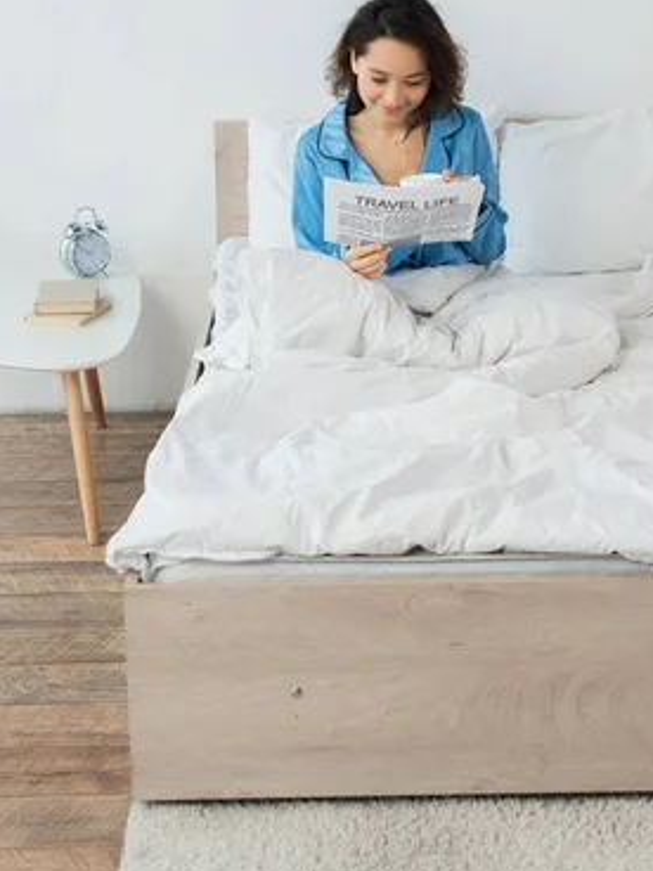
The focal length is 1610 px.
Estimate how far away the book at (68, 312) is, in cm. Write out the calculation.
Opposite edges: (24, 316), (111, 310)
Actual size ≈ 16.0 cm
Size in pixels = sqrt((111 - 24)^2 + (316 - 310)^2) = 87 px
Distance from the camera = focal length * actual size / size in pixels = 1610 * 16.0 / 87 = 296.1 cm
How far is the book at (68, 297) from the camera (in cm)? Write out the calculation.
Opposite edges: (35, 297), (102, 297)
Actual size ≈ 12.5 cm
Size in pixels = 102 - 35 = 67 px
Distance from the camera = focal length * actual size / size in pixels = 1610 * 12.5 / 67 = 300.4 cm
